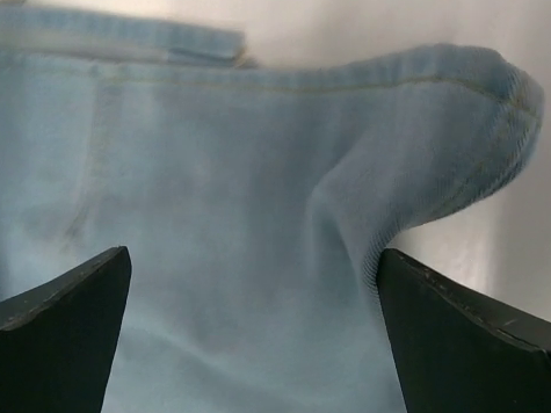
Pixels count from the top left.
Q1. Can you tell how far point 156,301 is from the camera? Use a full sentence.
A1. From the viewpoint of this photo, point 156,301 is 277 mm away.

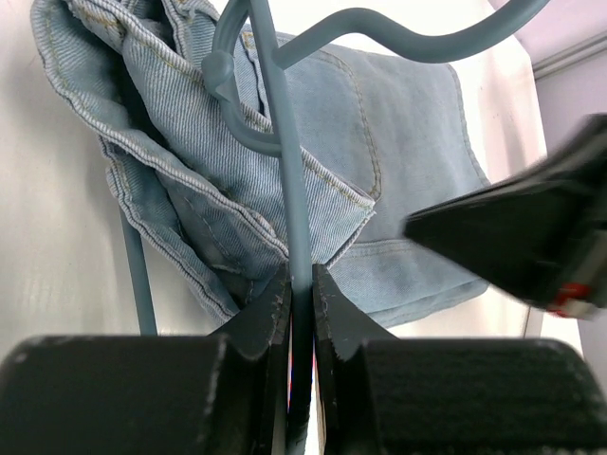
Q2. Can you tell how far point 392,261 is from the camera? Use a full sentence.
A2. From the viewpoint of this photo, point 392,261 is 286 mm away.

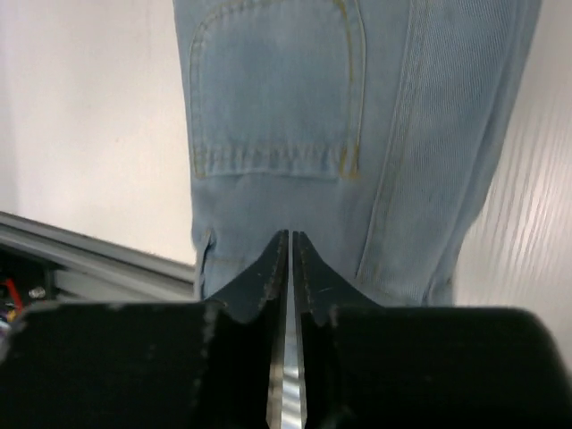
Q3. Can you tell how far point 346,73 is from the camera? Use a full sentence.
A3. From the viewpoint of this photo, point 346,73 is 220 mm away.

